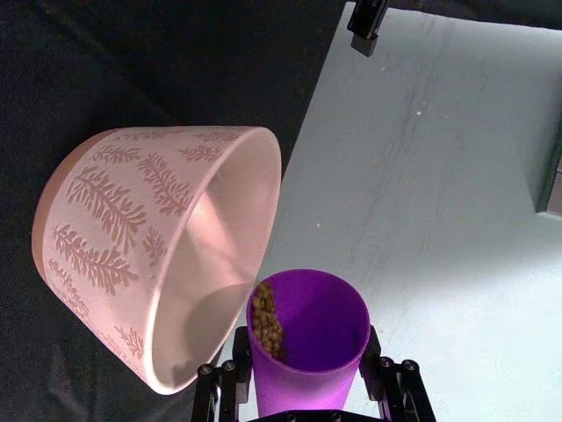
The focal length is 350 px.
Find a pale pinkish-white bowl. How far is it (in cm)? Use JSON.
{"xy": [153, 223], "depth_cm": 11.6}
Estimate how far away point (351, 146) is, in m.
0.812
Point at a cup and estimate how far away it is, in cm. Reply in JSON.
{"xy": [322, 314], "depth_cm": 16.7}
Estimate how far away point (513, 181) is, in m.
0.737
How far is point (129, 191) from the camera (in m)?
0.126
